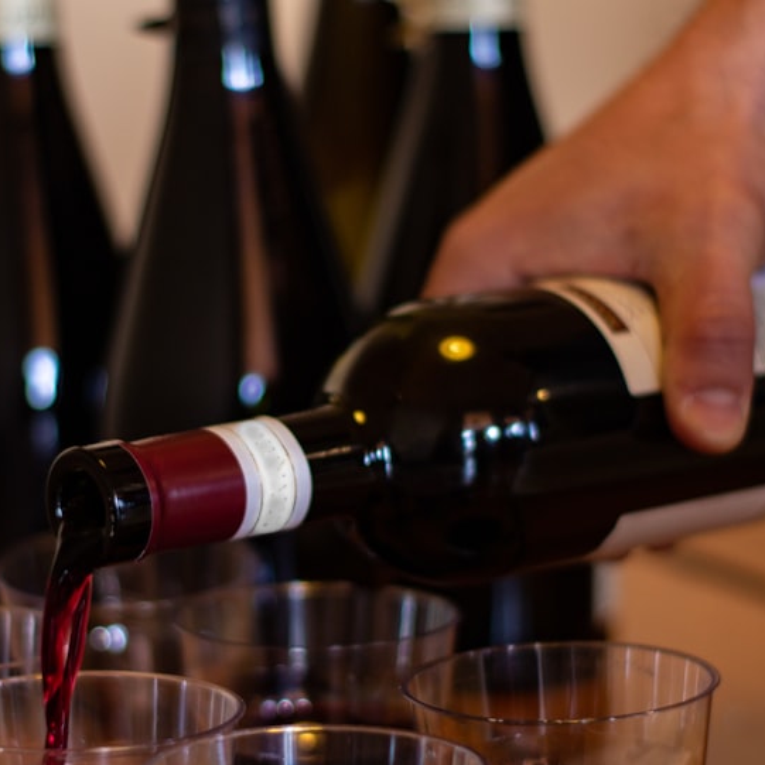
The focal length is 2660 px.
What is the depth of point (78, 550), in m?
0.652
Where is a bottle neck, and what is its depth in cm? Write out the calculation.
Pixel: (214, 482)
Endpoints: (50, 511), (381, 454)
Size in pixels = sqrt((381 - 50)^2 + (511 - 454)^2) = 336 px
Physical size ≈ 8.2 cm
Distance from the camera = focal length * physical size / size in pixels = 2660 * 8.2 / 336 = 64.9 cm
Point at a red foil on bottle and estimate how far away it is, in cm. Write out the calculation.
Pixel: (191, 489)
Endpoints: (173, 436), (209, 542)
Size in pixels = sqrt((209 - 173)^2 + (542 - 436)^2) = 112 px
Physical size ≈ 2.7 cm
Distance from the camera = focal length * physical size / size in pixels = 2660 * 2.7 / 112 = 64.1 cm
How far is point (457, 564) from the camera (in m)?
0.728
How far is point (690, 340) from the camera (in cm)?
72.3
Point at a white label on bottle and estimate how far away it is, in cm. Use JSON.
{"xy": [642, 342], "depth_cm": 73.6}
